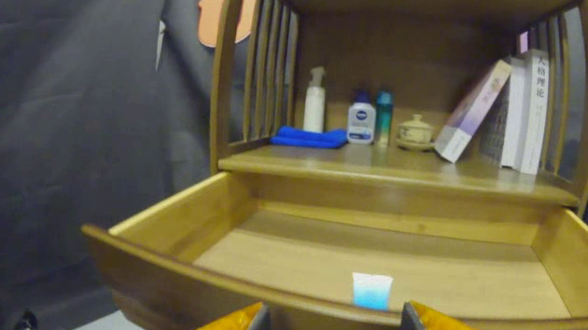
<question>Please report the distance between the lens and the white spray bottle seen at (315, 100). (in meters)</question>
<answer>0.677 m</answer>
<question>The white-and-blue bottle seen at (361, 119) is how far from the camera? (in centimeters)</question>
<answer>65.6 cm</answer>
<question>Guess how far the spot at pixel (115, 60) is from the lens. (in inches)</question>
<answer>37.0 in</answer>
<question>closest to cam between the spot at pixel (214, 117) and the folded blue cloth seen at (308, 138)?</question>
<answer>The spot at pixel (214, 117)</answer>
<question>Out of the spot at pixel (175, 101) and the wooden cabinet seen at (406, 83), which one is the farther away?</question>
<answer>The spot at pixel (175, 101)</answer>
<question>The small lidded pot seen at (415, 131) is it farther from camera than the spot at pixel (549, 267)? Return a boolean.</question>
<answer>True</answer>
